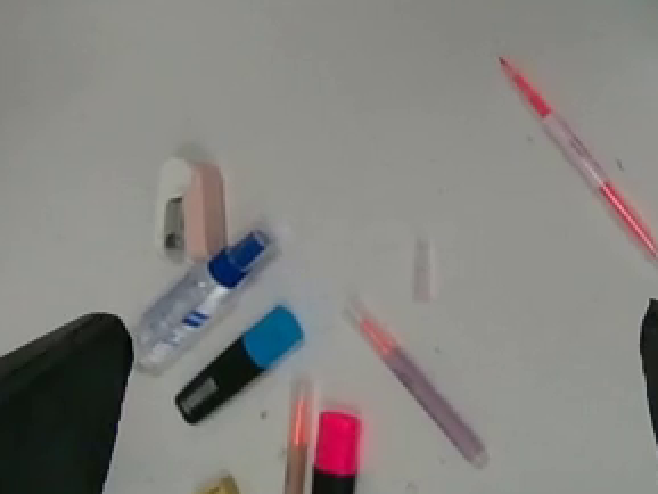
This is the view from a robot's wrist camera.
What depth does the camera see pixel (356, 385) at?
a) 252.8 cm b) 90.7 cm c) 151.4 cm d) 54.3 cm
d
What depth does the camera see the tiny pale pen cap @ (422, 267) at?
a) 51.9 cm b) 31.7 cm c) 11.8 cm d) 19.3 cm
a
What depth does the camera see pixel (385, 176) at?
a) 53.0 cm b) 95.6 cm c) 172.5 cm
a
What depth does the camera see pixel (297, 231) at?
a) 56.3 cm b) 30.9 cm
a
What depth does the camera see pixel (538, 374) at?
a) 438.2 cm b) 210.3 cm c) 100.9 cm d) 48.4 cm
d
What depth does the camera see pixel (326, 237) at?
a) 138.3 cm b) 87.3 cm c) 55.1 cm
c
